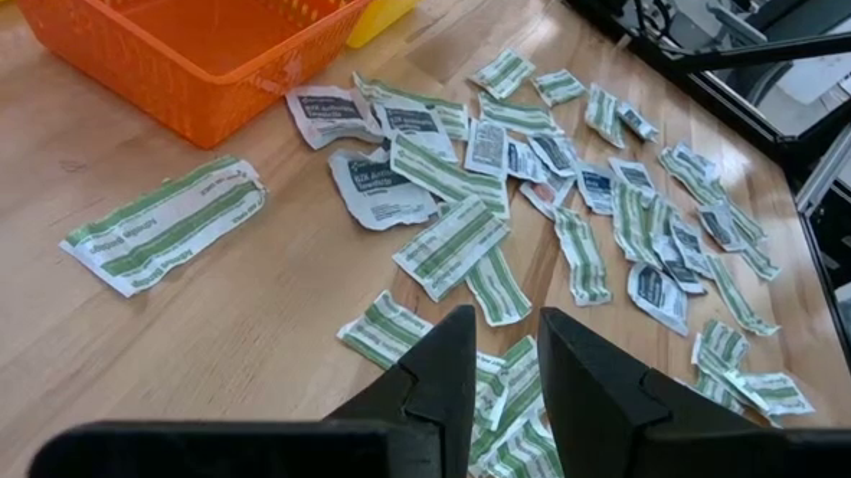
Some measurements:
The vertical direction in the image that takes the gripper toward the orange basket at (x=110, y=28) is up.
Going from the orange basket at (x=110, y=28) to the green-striped adhesive bandage packet at (x=130, y=246) in camera left/right, up/down and forward/back terms: 0.1 inches right, 3.5 inches down and 0.3 inches forward.
